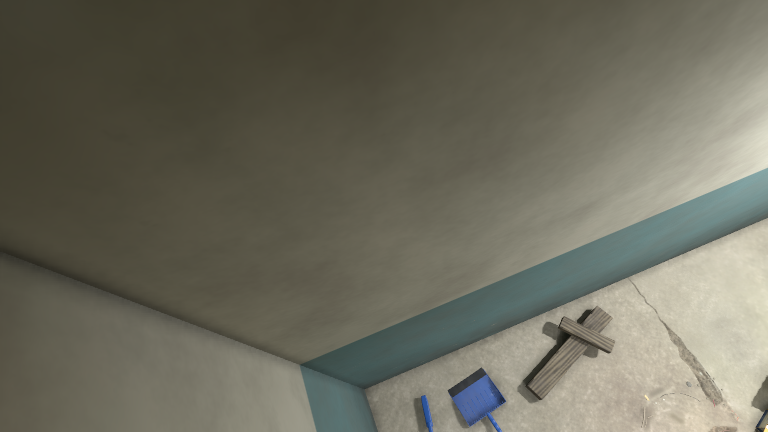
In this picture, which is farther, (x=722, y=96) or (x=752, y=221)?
(x=752, y=221)

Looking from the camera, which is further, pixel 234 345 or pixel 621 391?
pixel 621 391

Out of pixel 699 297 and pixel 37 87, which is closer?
pixel 37 87

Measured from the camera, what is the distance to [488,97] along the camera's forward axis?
57.3 cm

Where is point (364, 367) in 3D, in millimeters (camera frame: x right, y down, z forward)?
(-89, 692, 1870)

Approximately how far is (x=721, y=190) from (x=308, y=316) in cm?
155.0

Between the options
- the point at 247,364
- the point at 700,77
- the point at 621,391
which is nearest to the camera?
the point at 700,77

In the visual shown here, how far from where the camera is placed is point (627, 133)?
827 mm

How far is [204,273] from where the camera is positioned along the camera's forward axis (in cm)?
69.1

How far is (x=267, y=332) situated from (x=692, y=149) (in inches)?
46.22

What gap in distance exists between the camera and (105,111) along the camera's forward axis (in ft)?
1.266

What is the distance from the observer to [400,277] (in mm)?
1051

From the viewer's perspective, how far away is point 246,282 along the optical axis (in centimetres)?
77.2

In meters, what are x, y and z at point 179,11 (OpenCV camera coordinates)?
(-0.168, -0.168, 0.336)

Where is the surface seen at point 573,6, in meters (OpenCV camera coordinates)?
(0.226, -0.250, 0.488)

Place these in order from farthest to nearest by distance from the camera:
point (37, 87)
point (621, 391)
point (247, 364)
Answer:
point (621, 391) > point (247, 364) > point (37, 87)

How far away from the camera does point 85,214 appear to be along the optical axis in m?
0.484

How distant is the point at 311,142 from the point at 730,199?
75.74 inches

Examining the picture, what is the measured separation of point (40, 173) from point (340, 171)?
1.105ft

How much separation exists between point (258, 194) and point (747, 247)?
9.934ft

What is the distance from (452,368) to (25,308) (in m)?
2.235

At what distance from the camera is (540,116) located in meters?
0.661

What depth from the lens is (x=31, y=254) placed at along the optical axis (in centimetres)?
50.7
